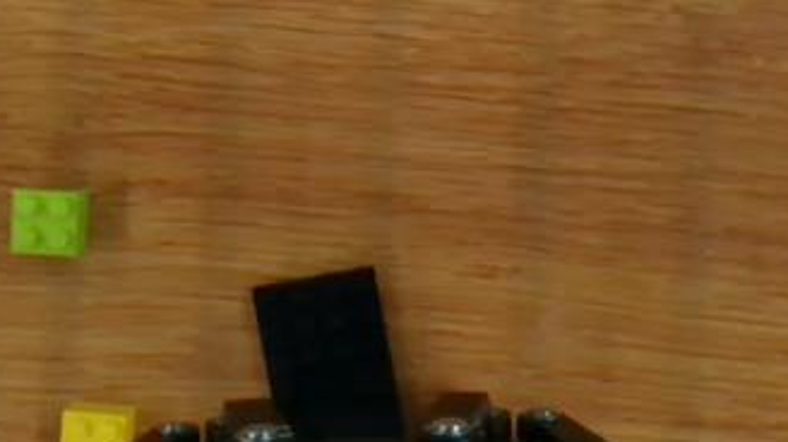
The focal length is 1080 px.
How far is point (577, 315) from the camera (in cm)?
27.7
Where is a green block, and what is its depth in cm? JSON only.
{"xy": [46, 212], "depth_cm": 27.2}
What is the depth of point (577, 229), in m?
0.276
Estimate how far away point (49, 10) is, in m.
0.281
